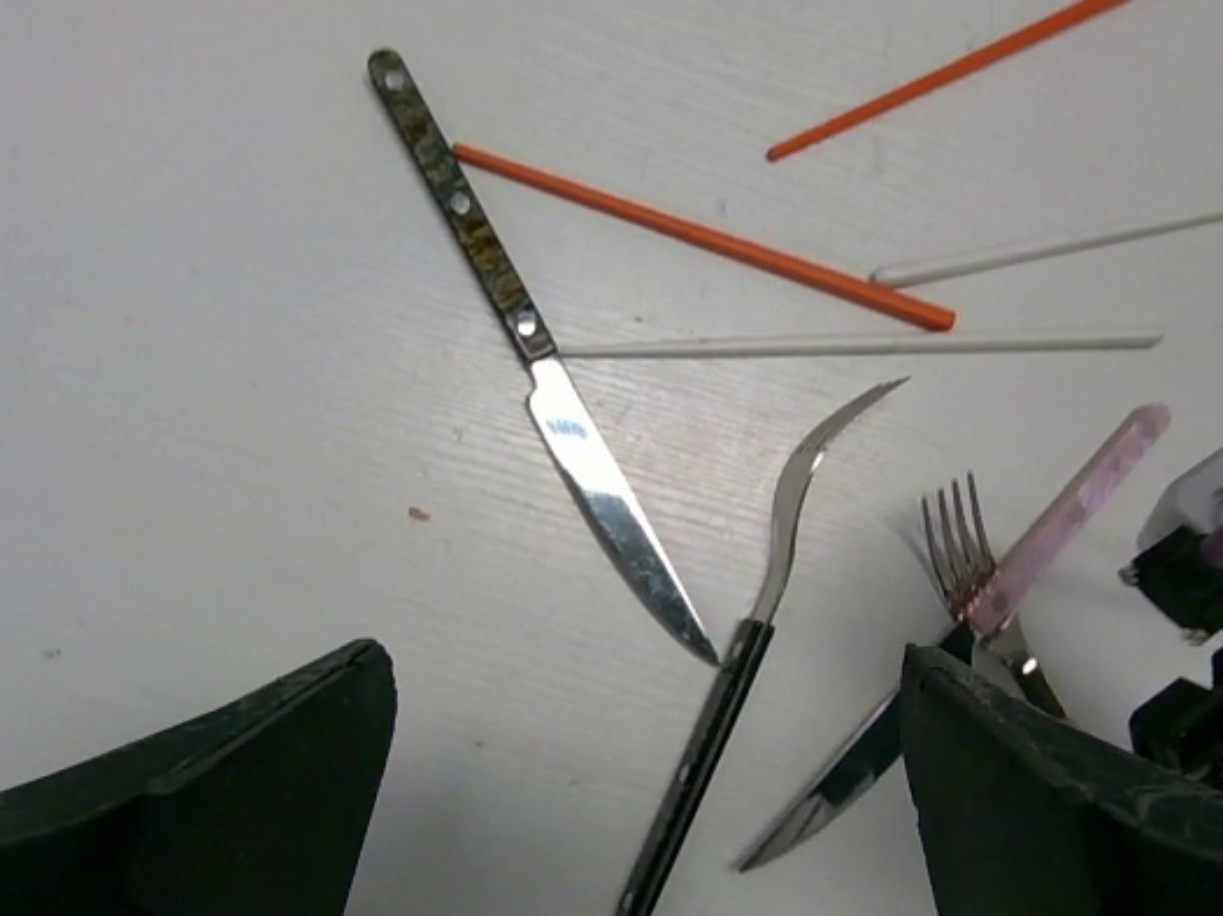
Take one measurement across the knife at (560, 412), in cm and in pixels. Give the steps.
True span ≈ 22.3 cm
Edge pixels: (372, 54), (682, 643)
Span in the image = √((682 - 372)² + (643 - 54)²) = 666 px
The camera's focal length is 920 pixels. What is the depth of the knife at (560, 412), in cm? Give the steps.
Distance from the camera = focal length × true span / span in the image = 920 × 22.3 / 666 = 30.8 cm
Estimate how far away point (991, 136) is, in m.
0.347
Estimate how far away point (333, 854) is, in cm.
12.4
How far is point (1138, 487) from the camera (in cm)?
35.0
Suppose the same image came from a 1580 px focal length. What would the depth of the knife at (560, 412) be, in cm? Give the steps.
Distance from the camera = focal length × true span / span in the image = 1580 × 22.3 / 666 = 52.9 cm
